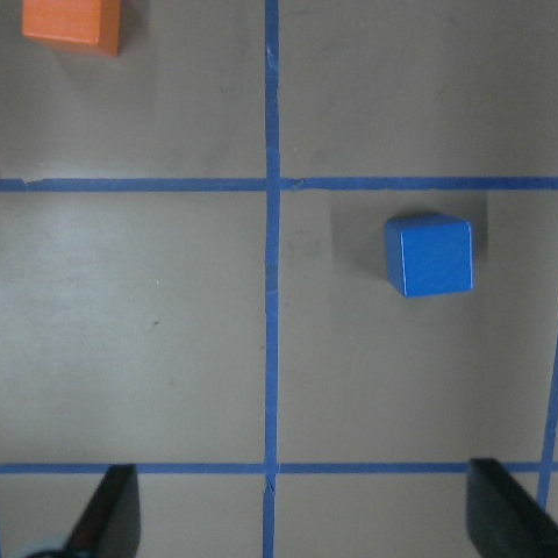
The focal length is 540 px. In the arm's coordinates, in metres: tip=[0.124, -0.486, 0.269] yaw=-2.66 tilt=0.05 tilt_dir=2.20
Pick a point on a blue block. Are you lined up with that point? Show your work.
Blue block: at (428, 247)
Going straight down, the gripper lands at: (273, 298)
Gap right in the image ≈ 0.106 m
Gap up in the image ≈ 0.044 m
Image right, in the arm's axes = (cos(yaw), sin(yaw)) = (cos(-2.66), sin(-2.66)) = (-0.886, -0.463)
Image up, in the arm's axes = (-sin(yaw), cos(yaw)) = (0.463, -0.886)
Move = gap right × image right + gap up × image up = 0.106 × (-0.886, -0.463) + 0.044 × (0.463, -0.886) = (-0.074, -0.088) m
New position = tip + move = (0.124, -0.486) + (-0.074, -0.088) = (0.050, -0.574) m
Length of the move = √((-0.074)² + (-0.088)²) = 0.115 m
Lined up (within 0.02 m)? 0.115 ≥ 0.02, so no
